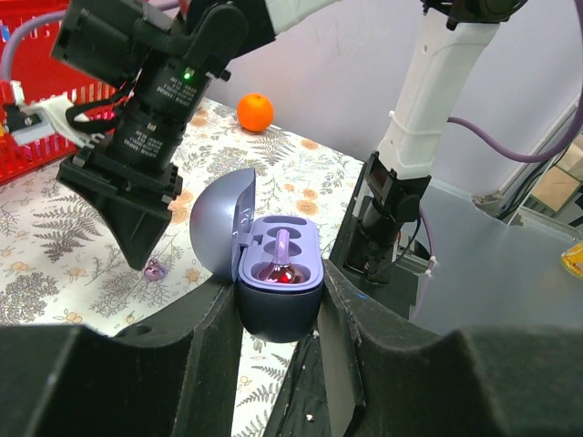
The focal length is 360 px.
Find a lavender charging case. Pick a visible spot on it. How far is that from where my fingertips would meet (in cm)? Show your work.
Where the fingertips would meet: pixel (281, 265), depth ≈ 14.9 cm
Lavender charging case: pixel (233, 245), depth ≈ 10.6 cm
Forward = object depth - fingertip depth = 10.6 - 14.9 = -4.3 cm
Right of the fingertips ≈ -1.4 cm
Down from the fingertips ≈ -1.1 cm
Distance = √(forward² + right² + down²) = √((-4.3)² + (-1.4)² + (-1.1)²) = 4.7 cm
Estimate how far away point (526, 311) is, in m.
0.557
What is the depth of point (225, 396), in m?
0.101
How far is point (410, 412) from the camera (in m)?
0.049
